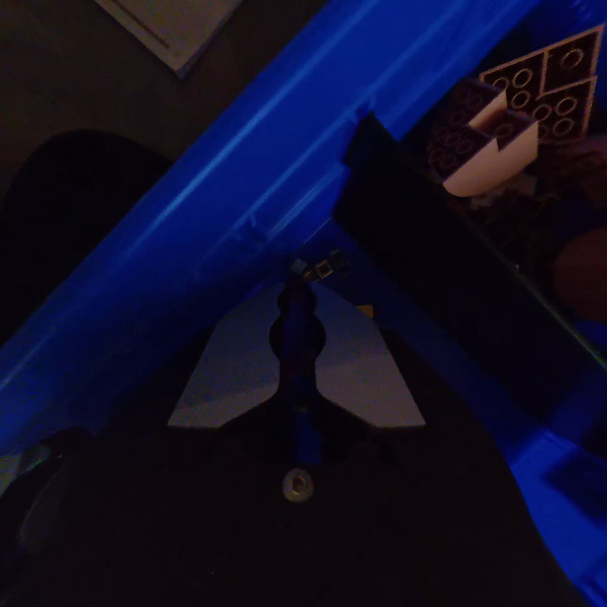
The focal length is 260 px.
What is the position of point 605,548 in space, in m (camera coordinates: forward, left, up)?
(0.114, -0.130, -0.106)

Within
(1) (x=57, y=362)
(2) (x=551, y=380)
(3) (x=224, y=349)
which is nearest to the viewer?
(1) (x=57, y=362)

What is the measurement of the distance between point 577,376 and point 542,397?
4.6 centimetres

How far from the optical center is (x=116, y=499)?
0.164 ft

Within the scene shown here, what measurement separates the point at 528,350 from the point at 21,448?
176 millimetres

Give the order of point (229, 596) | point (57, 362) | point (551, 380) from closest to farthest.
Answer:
point (229, 596) < point (57, 362) < point (551, 380)

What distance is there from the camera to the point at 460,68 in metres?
0.108

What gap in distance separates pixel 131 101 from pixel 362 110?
0.159 metres

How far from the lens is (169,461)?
0.184ft

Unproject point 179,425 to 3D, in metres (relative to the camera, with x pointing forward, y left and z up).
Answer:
(0.063, 0.030, -0.029)

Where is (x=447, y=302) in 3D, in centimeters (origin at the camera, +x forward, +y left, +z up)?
(12.2, -6.7, 0.1)

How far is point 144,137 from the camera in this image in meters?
0.157

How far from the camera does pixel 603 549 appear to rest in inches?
4.50

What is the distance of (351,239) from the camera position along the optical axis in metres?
0.148

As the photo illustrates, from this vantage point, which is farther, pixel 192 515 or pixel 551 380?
pixel 551 380

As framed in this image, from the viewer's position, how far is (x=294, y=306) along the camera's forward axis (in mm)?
149

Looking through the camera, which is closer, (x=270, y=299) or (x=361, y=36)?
(x=361, y=36)

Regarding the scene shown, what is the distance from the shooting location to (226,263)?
3.42 inches

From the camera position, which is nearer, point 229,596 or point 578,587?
point 229,596

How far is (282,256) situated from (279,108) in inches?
3.39

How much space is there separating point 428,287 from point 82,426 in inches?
6.18

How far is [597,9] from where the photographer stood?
117mm

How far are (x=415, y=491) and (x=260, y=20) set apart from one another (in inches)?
9.00
